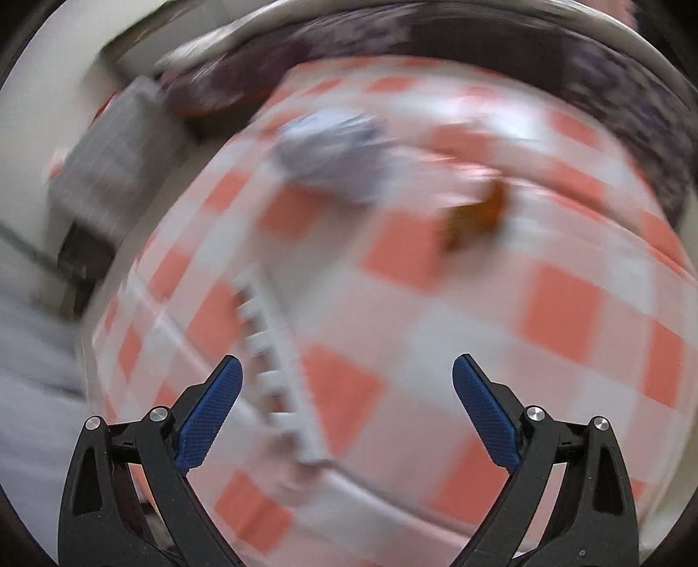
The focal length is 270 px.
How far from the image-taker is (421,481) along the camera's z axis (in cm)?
11.6

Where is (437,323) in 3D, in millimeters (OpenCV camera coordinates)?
(52, 22, 152)

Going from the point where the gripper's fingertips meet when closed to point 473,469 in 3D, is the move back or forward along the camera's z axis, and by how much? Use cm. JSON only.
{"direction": "back", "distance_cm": 1.9}

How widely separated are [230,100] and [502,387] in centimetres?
90.2

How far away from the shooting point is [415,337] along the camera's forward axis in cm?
15.3

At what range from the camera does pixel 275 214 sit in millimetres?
229

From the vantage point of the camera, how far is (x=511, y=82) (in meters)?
0.23

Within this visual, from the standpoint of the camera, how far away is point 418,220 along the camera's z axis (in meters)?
0.18

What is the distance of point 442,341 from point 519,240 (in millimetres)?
87

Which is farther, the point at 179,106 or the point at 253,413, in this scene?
the point at 179,106

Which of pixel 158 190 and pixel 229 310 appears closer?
pixel 229 310

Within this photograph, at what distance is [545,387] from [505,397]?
74mm

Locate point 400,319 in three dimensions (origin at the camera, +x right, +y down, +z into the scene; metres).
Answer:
(0.031, 0.021, 0.160)

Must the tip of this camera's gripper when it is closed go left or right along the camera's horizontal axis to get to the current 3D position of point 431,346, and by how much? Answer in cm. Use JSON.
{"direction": "right", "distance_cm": 4.6}

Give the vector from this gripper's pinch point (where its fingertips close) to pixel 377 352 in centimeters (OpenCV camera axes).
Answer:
(1.6, 0.3, 2.7)

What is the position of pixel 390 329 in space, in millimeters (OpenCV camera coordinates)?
(25, 26, 159)

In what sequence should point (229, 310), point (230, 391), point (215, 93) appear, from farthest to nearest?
point (215, 93), point (229, 310), point (230, 391)

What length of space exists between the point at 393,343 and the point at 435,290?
0.04 m

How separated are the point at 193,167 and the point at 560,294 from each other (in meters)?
1.25

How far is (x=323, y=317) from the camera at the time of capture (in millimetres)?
175

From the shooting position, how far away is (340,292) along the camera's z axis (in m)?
0.18

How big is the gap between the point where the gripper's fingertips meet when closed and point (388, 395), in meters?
0.04

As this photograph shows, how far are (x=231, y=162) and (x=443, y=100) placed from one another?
267mm

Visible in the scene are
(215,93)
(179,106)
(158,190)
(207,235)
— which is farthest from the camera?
(158,190)

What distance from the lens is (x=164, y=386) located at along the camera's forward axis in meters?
0.19

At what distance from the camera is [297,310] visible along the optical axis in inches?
7.21

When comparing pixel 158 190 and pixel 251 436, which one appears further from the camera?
pixel 158 190
